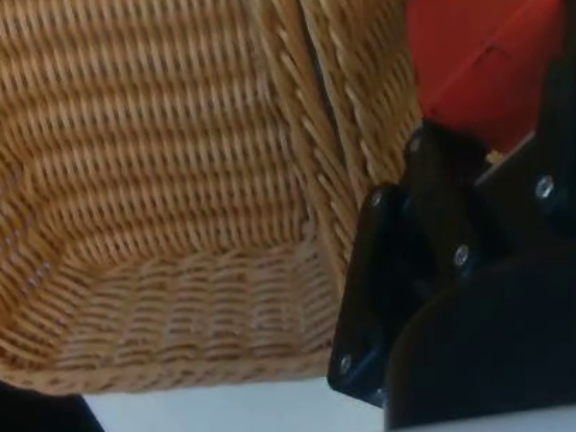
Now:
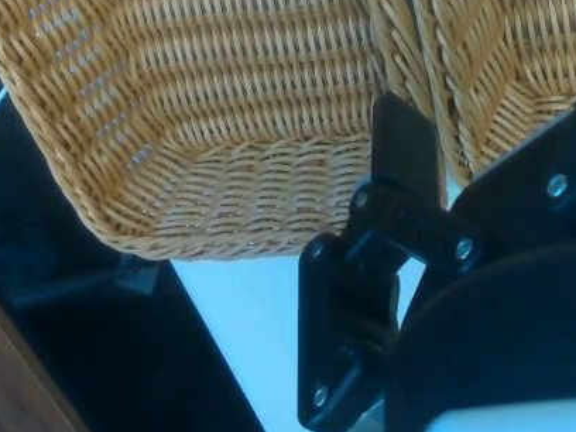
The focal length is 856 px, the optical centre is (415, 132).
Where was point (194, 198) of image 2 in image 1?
[99, 323]
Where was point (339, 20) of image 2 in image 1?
[256, 128]
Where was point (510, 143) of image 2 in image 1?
hidden
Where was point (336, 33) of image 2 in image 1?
[254, 141]
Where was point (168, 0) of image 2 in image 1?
[66, 110]
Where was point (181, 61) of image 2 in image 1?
[82, 173]
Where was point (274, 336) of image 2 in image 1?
out of view
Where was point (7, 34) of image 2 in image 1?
out of view
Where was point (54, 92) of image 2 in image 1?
out of view
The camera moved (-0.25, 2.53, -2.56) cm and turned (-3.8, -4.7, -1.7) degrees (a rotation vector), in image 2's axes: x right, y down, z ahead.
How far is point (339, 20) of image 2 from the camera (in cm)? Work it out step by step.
In image 1: (256, 128)
Lens distortion: small
Without the rotation = (256, 128) rotated by (3.8, 4.7, 1.7) degrees = (328, 68)
Parallax in y = 68 - 20 = 48 px
Pixels from centre = 68 - 132 = -64 px
Depth = (focal length × move down - pixels from centre × move ahead) / parallax = (856 × 2.53 - (-64) × (-2.56)) / 48 = (2165.68 - 163.84) / 48 = 2001.84 / 48 = 41.7 cm
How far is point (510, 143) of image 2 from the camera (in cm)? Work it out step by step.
In image 1: hidden, so can't triangulate
Depth by eye ≈ 39.3 cm
